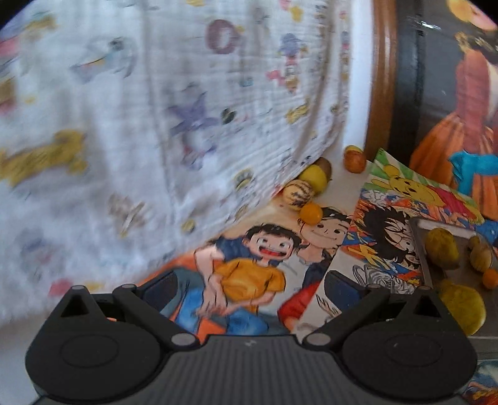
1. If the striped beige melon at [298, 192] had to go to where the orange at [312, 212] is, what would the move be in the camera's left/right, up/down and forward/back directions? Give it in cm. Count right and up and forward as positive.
+1.7, -3.3, -1.7
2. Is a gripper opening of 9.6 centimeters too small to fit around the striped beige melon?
no
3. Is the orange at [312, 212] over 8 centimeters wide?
no
